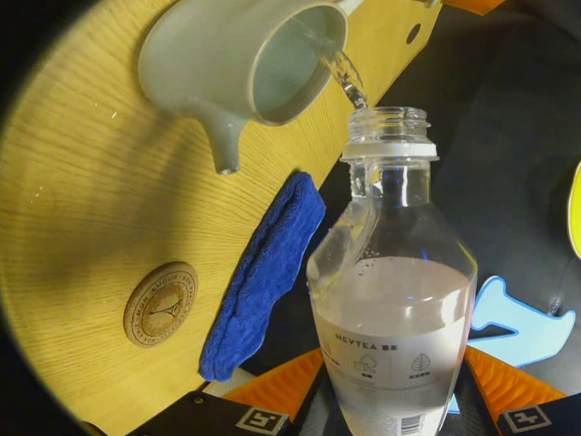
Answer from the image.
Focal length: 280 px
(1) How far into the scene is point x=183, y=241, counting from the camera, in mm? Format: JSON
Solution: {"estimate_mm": 245}
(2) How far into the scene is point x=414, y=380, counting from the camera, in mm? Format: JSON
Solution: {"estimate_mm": 70}
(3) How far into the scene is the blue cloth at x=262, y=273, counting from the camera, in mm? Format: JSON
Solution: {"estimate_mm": 378}
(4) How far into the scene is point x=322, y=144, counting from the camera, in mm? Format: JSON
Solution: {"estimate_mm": 418}
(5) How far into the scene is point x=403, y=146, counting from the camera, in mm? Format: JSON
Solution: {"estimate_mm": 76}
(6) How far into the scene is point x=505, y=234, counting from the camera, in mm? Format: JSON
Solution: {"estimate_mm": 342}
